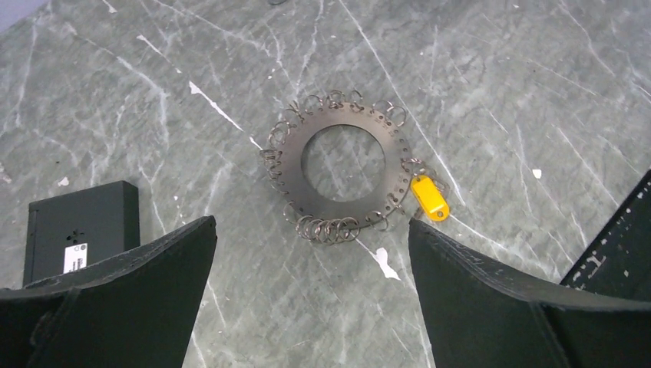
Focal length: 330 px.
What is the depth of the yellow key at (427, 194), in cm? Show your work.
True span ≈ 4.8 cm
Endpoints: (416, 178), (443, 219)
Apparent span = √((443 − 416)² + (219 − 178)²) = 49 px
Distance from the camera = focal length × true span ÷ apparent span = 330 × 4.8 ÷ 49 = 32.3 cm
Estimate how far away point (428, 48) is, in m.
0.385
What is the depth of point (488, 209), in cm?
31.7
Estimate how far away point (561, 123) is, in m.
0.340
